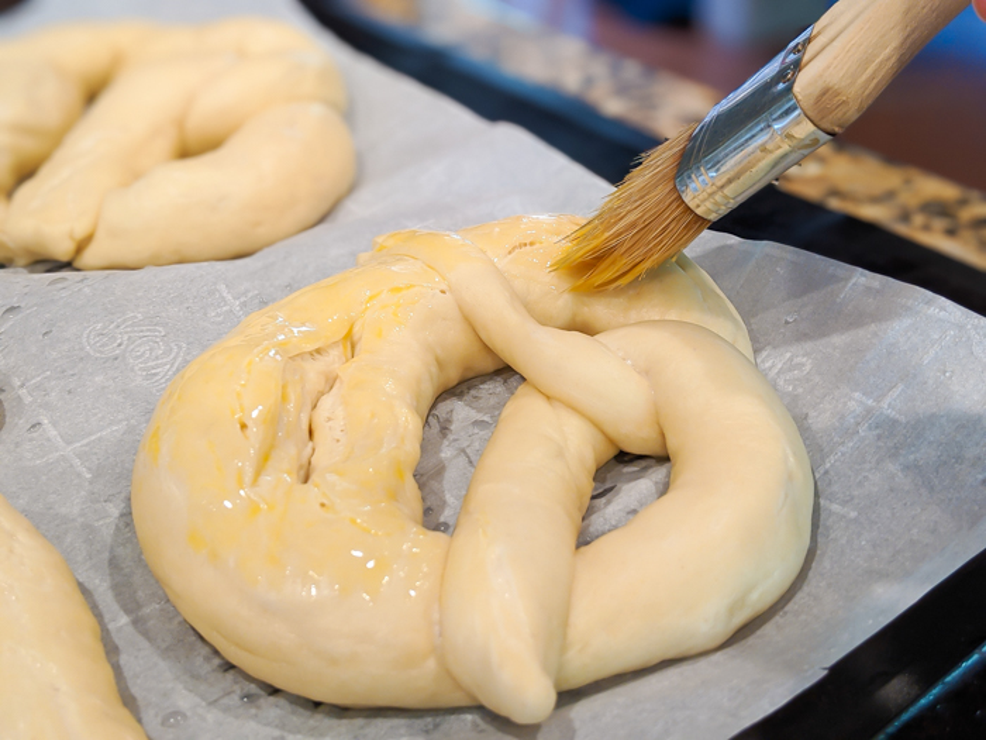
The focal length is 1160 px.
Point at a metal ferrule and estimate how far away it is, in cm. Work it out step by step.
Position in the image: (748, 138)
Edge pixels: (692, 209), (810, 28)
Size in the image = √((810 - 692)² + (209 - 28)²) = 216 px
True size ≈ 4.5 cm
Depth = focal length · true size / size in the image = 1160 · 4.5 / 216 = 24.2 cm
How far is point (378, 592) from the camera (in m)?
0.23
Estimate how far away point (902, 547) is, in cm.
24.8
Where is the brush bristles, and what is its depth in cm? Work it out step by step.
Position in the image: (637, 223)
Edge pixels: (582, 288), (695, 126)
Size in the image = √((695 - 582)² + (288 - 126)²) = 198 px
True size ≈ 4.5 cm
Depth = focal length · true size / size in the image = 1160 · 4.5 / 198 = 26.4 cm
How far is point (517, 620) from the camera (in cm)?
21.6
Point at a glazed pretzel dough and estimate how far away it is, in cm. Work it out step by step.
Position in the image: (510, 578)
Edge pixels: (133, 505), (803, 454)
Size in the image = √((803 - 133)² + (505 - 454)²) = 672 px
True size ≈ 13.8 cm
Depth = focal length · true size / size in the image = 1160 · 13.8 / 672 = 23.8 cm
